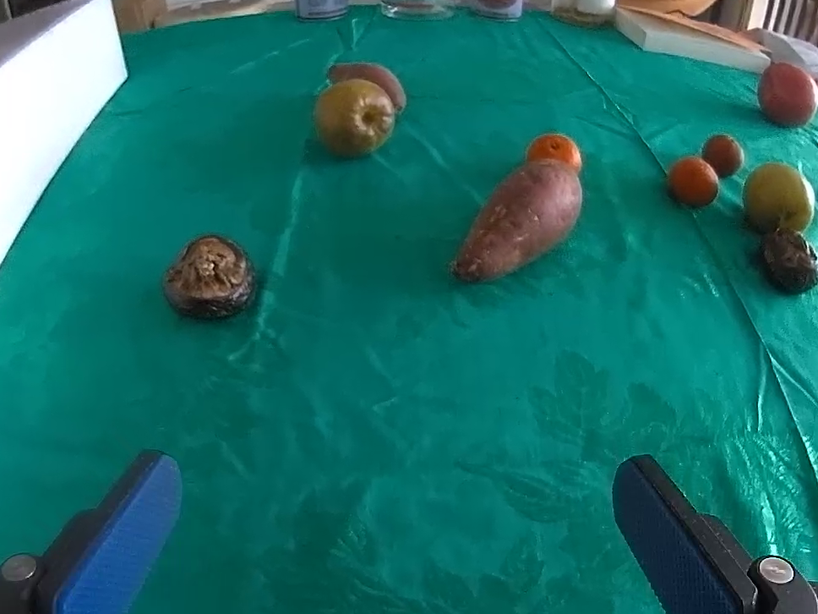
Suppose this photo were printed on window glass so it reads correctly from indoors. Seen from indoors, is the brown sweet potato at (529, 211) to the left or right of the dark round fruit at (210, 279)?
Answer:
right
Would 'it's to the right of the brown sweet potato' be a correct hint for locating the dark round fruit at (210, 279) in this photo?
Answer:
no
